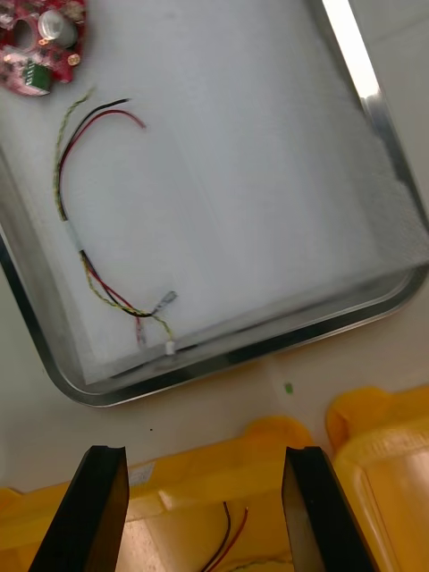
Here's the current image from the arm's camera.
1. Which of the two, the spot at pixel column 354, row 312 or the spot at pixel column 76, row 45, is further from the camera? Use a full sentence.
Of the spot at pixel column 354, row 312 and the spot at pixel column 76, row 45, the one farther from the camera is the spot at pixel column 76, row 45.
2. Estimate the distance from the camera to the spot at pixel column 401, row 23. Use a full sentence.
Looking through the camera, the spot at pixel column 401, row 23 is about 8 in away.
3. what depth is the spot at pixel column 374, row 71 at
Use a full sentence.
Measured from the camera, the spot at pixel column 374, row 71 is 8 in away.
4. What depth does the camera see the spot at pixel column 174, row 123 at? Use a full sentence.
The distance between the camera and the spot at pixel column 174, row 123 comes out to 9 in.
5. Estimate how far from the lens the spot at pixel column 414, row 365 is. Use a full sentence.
From the lens, the spot at pixel column 414, row 365 is about 9 in away.
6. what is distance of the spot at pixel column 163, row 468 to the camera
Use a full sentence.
Relative to the camera, the spot at pixel column 163, row 468 sits at a depth of 9 in.
